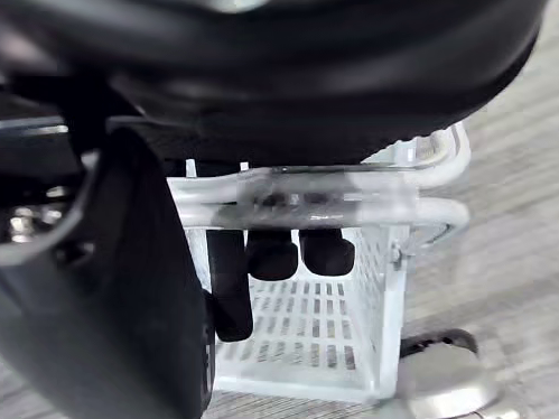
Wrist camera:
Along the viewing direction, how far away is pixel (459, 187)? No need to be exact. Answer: 66 cm
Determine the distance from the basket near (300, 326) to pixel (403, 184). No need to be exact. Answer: 24 cm
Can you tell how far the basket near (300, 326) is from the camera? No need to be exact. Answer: 31 cm
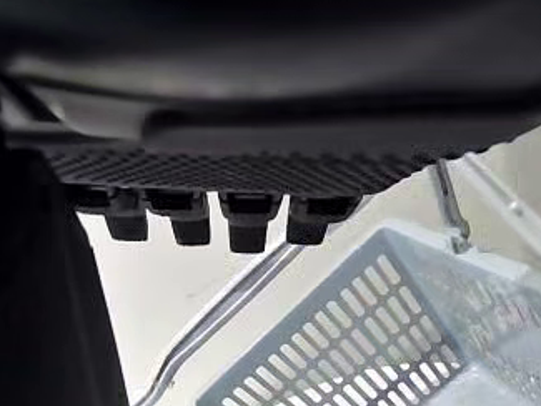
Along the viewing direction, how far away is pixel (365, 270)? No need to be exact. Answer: 50 cm
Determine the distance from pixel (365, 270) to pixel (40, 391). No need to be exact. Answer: 46 cm
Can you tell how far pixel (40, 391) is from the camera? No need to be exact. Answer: 6 cm
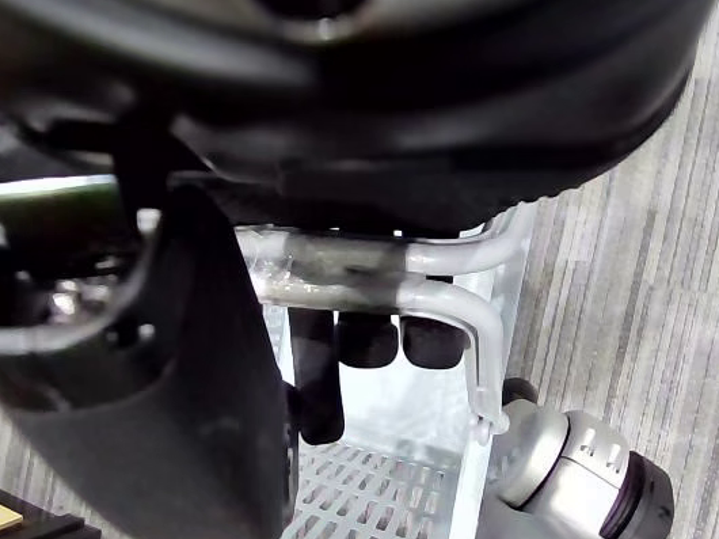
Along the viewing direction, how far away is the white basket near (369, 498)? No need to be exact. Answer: 34 cm
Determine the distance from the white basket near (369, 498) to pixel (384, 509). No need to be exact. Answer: 2 cm
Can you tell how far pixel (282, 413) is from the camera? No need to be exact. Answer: 8 cm
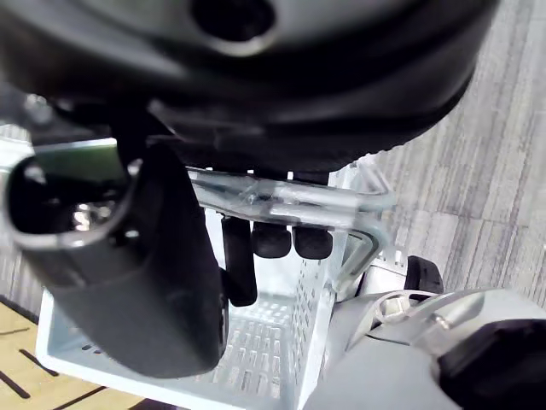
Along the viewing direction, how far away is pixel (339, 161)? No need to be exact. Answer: 8 cm
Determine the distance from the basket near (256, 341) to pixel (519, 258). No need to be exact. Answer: 57 cm
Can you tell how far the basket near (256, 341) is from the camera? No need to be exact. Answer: 36 cm
